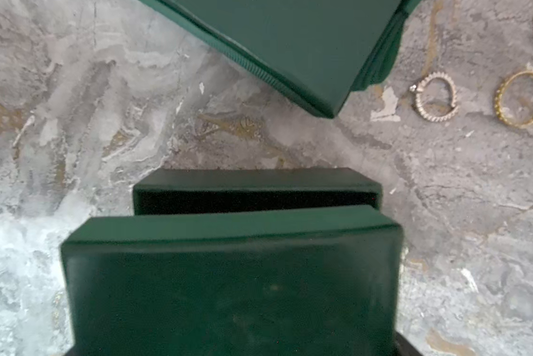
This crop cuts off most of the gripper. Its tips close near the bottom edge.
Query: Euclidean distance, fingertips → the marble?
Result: ~12.9 centimeters
